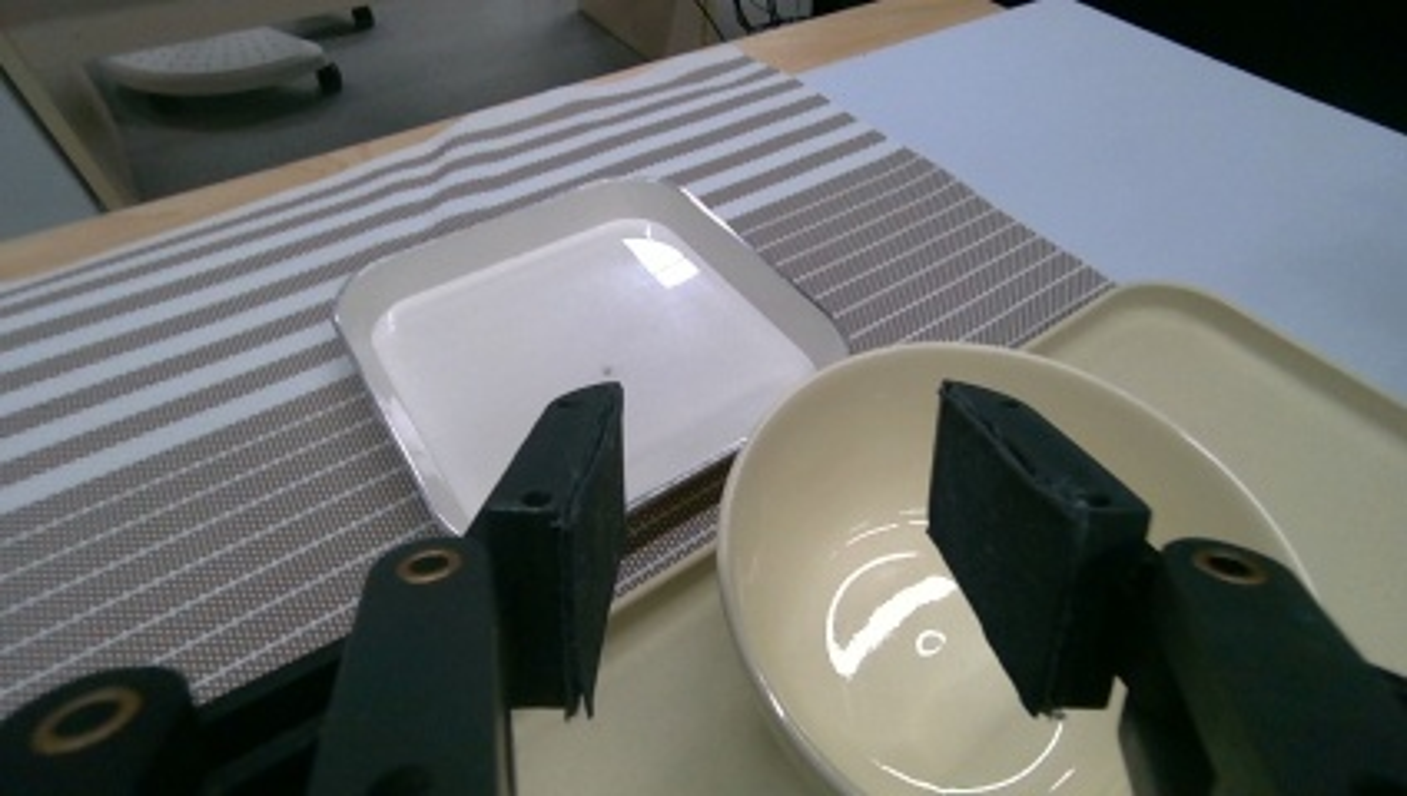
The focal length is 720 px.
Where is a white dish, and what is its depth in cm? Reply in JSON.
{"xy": [598, 290], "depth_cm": 29.5}
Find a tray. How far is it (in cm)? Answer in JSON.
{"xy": [675, 737], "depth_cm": 18.3}
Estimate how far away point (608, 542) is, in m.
0.09
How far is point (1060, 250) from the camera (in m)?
0.33
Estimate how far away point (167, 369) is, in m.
0.26
